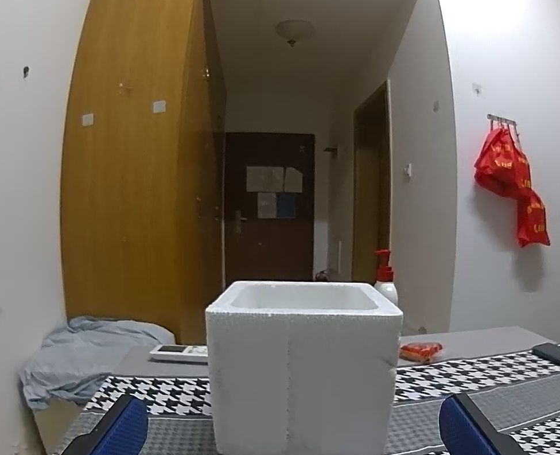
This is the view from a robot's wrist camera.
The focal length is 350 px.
- Would you say the spot at (339, 55) is behind the spot at (70, 36), depth-wise, from the camera's view?
- yes
- How far apart, point to point, are the spot at (384, 205) and the spot at (70, 36)? A rough figure will do.
- 2.4 meters
- How far is the spot at (265, 88) from me, looking through this camera? A rough figure will do.
- 4.0 meters
- Is the spot at (113, 233) further back in the scene than the spot at (363, 96)?
- no
- please estimate depth for the spot at (384, 205)
A rough figure will do.
- 2.6 meters
- Determine whether the spot at (256, 49) is located at a distance greater than 7 meters from the camera.
- no
